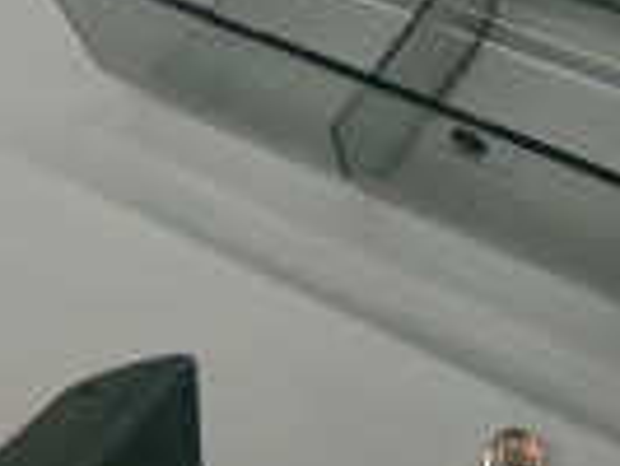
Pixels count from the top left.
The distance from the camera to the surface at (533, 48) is 8.3 inches.
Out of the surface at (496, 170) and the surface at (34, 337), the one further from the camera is the surface at (34, 337).
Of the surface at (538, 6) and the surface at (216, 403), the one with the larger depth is the surface at (538, 6).
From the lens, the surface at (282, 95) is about 7.1 inches away.
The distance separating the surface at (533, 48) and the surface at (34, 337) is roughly 4.5 inches.
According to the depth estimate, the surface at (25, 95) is 9.3 inches from the camera.
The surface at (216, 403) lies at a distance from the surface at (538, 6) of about 4.2 inches.
